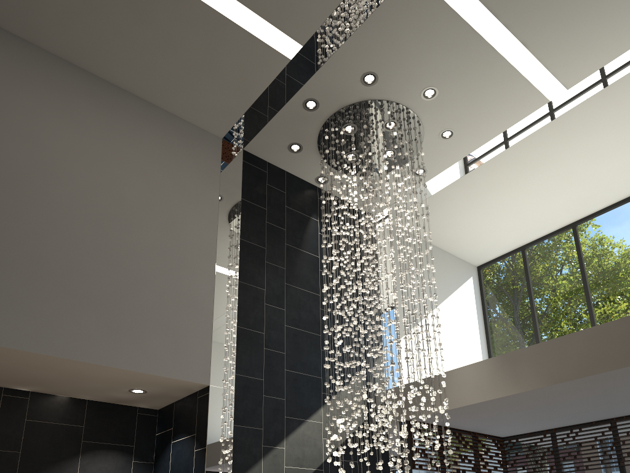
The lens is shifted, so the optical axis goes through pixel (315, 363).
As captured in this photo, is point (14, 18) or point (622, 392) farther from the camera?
point (622, 392)

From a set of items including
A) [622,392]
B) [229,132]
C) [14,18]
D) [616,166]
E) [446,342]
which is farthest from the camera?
[446,342]

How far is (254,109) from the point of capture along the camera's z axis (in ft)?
19.9

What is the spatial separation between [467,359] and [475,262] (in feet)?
6.44

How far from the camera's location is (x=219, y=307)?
5819 mm

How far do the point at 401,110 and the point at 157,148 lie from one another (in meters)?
2.80

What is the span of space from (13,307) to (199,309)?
1.76m

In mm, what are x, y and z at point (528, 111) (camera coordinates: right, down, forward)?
(2480, -2923, 6154)

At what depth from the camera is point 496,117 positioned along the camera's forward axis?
6.22 m

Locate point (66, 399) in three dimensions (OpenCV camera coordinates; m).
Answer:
(-2.72, 0.39, 5.79)

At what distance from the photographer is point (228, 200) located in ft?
20.6

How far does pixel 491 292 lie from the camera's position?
930 centimetres

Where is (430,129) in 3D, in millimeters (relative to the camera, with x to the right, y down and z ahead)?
(1391, -2824, 6396)

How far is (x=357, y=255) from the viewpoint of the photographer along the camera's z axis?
230 inches

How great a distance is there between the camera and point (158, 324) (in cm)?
529

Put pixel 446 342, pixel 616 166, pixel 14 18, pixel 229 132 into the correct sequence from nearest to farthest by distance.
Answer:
pixel 14 18 → pixel 229 132 → pixel 616 166 → pixel 446 342

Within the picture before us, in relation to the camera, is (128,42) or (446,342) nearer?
(128,42)

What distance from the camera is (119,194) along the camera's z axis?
17.7ft

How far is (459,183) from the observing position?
24.2ft

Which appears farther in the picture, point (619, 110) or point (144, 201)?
point (619, 110)

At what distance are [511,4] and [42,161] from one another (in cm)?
460

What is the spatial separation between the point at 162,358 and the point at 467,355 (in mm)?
5266

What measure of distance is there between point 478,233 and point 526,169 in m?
1.55
